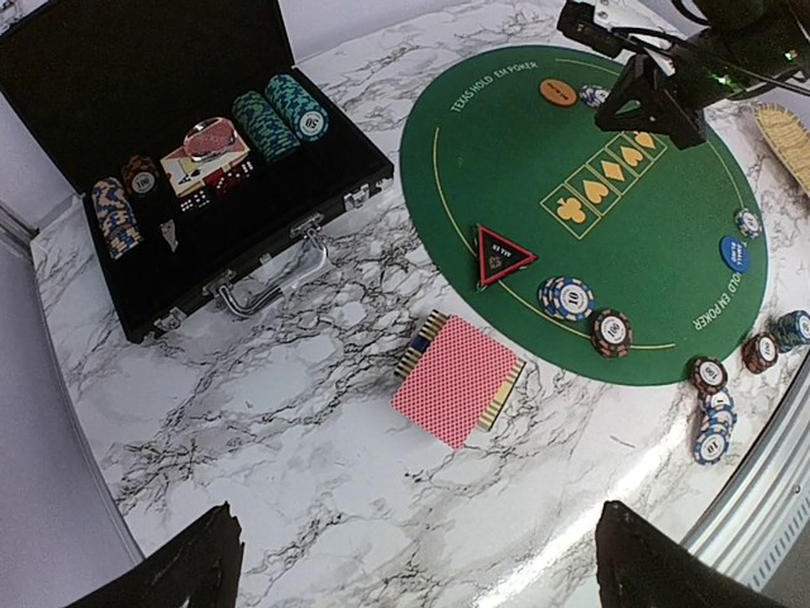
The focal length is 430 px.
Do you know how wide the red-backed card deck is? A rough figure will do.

about 89 millimetres

